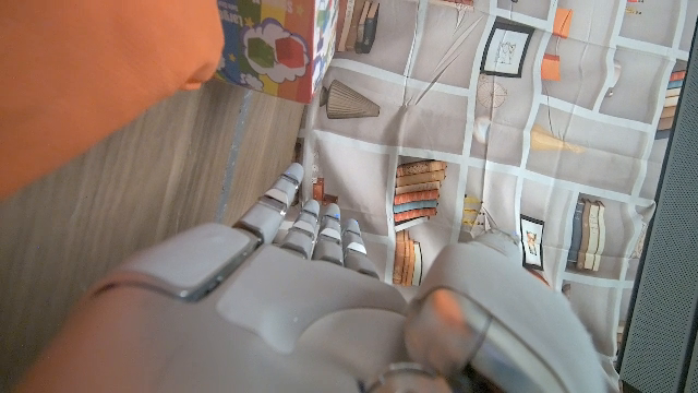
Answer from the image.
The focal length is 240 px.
Range to the orange cloth at (99, 76)? I need it in m. Tell me briefly. The orange cloth at (99, 76) sits about 0.06 m away.
Quick one: depth of the printed package at (274, 49)? I need it in m. Tell me briefly. 0.16 m, roughly.
Hey, which is nearer the camera, the surface at (344, 147) or the surface at (242, 159)? Tell me briefly. The surface at (242, 159) is in front.
Tell me how far into the scene the surface at (449, 99) sits, measured from the camera. I need it in m. Tell me briefly. Somewhere near 0.55 m.
